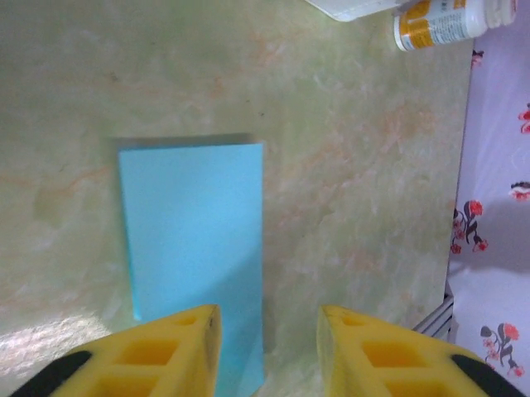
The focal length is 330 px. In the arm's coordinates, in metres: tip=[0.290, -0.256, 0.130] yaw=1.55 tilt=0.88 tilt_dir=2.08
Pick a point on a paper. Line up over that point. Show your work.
Paper: at (192, 198)
Spot straight below the gripper: (115, 234)
Error right in the image ≈ 0.048 m
Error up in the image ≈ 0.017 m
Image right, in the arm's axes = (cos(yaw), sin(yaw)) = (cos(1.55), sin(1.55)) = (0.021, 1.000)
Image up, in the arm's axes = (-sin(yaw), cos(yaw)) = (-1.000, 0.021)
Move = error right × image right + error up × image up = 0.048 × (0.021, 1.000) + 0.017 × (-1.000, 0.021) = (-0.016, 0.048) m
Target = tip + move = (0.290, -0.256) + (-0.016, 0.048) = (0.274, -0.208) m
Distance to move = √((-0.016)² + 0.048²) = 0.051 m
Lined up already (within 0.02 m)? 0.051 ≥ 0.02, so no
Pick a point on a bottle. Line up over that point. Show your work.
Bottle: at (435, 22)
Spot straight below the gripper: (115, 234)
Error right in the image ≈ 0.310 m
Error up in the image ≈ 0.188 m
Image right, in the arm's axes = (cos(yaw), sin(yaw)) = (cos(1.55), sin(1.55)) = (0.021, 1.000)
Image up, in the arm's axes = (-sin(yaw), cos(yaw)) = (-1.000, 0.021)
Move = error right × image right + error up × image up = 0.310 × (0.021, 1.000) + 0.188 × (-1.000, 0.021) = (-0.181, 0.314) m
Target = tip + move = (0.290, -0.256) + (-0.181, 0.314) = (0.109, 0.058) m
Distance to move = √((-0.181)² + 0.314²) = 0.362 m
Lined up already (within 0.02 m)? 0.362 ≥ 0.02, so no
